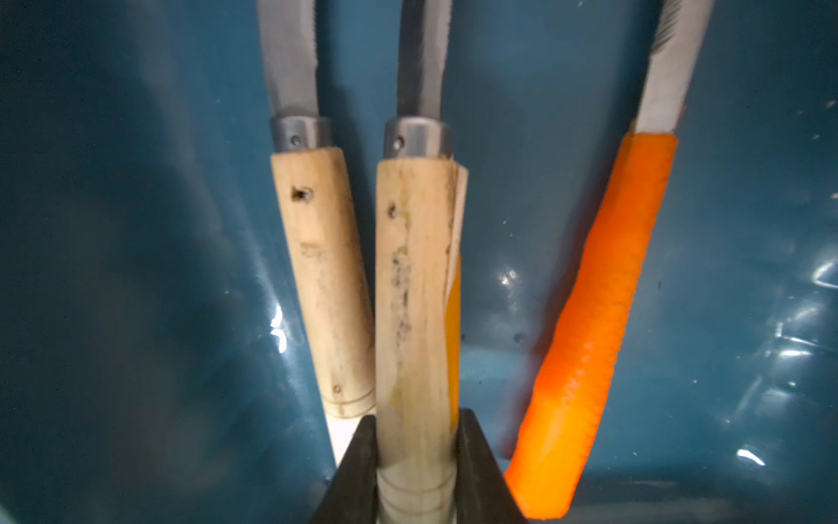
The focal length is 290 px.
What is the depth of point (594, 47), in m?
0.085
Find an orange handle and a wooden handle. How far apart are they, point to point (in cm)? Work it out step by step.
Orange handle: pixel (563, 417), depth ~ 10.9 cm
Wooden handle: pixel (420, 199), depth ~ 6.6 cm
Difference in the image plane ~ 8.6 cm
Depth difference = 10.9 - 6.6 = 4.3 cm
Distance = sqrt(difference in the image plane**2 + depth difference**2) = sqrt(8.6**2 + 4.3**2) = 9.6 cm
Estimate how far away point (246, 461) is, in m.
0.114
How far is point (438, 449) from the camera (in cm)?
7.5
